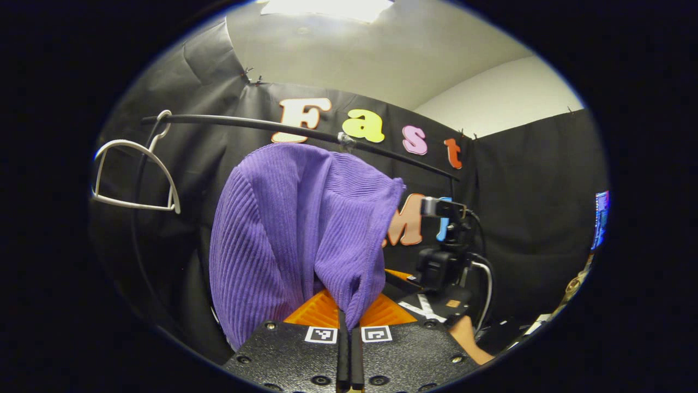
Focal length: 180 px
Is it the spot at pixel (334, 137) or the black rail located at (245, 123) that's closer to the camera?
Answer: The black rail located at (245, 123)
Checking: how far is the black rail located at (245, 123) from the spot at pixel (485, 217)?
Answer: 1.068 metres
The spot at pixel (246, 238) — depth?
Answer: 0.089 metres
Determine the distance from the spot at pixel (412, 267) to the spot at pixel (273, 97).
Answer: 1.206 metres
